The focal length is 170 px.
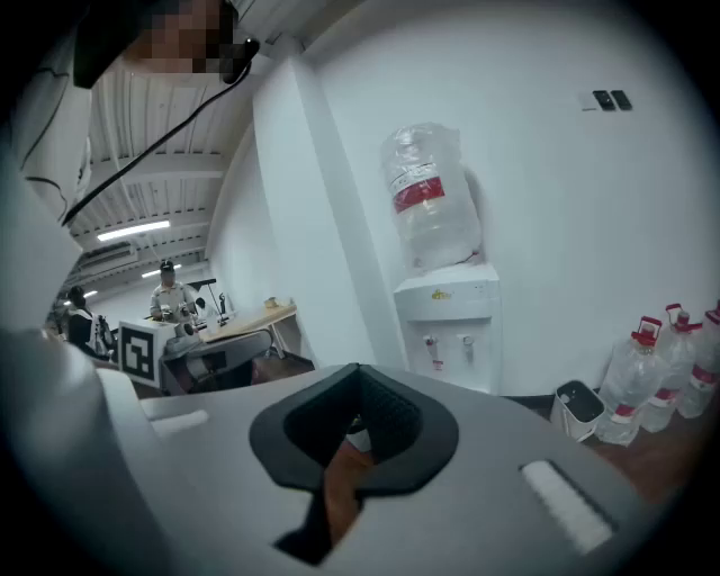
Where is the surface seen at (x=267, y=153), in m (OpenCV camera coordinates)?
(-0.604, -0.850, 0.848)

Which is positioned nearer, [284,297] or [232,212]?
[284,297]

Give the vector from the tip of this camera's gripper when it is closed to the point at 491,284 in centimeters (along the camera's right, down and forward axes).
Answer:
(31.8, -5.6, 24.3)

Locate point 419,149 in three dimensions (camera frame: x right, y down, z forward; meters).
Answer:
(0.165, -0.389, 0.394)

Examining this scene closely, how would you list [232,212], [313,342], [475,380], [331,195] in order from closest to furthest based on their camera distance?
[475,380] < [331,195] < [313,342] < [232,212]

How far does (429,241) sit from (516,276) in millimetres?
420

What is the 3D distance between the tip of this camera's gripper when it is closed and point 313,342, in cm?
105.0

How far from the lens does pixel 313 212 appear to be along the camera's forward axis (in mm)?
737

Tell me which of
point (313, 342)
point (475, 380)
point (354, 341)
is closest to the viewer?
point (475, 380)

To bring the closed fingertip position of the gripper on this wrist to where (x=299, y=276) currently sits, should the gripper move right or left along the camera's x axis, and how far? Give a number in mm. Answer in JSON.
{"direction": "left", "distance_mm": 341}

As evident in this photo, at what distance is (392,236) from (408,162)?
15.24 inches

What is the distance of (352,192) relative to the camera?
795mm

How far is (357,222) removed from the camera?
78.9 centimetres

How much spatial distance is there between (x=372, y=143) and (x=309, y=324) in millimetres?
1063

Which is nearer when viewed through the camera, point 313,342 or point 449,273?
point 449,273

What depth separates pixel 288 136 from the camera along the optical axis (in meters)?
0.70

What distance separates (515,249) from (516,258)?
0.04m

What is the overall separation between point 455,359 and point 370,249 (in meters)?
0.61

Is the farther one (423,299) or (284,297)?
(284,297)

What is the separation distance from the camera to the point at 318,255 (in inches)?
31.14

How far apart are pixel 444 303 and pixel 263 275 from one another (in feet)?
6.25

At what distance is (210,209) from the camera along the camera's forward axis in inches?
97.32

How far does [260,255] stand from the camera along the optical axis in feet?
5.63

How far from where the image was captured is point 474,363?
441 millimetres

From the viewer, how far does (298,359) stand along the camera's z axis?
1.90 metres

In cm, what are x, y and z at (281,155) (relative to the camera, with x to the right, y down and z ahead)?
(-44.7, -73.3, 77.1)

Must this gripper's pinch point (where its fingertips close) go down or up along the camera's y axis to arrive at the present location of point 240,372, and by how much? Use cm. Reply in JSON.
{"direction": "down", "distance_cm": 4.1}
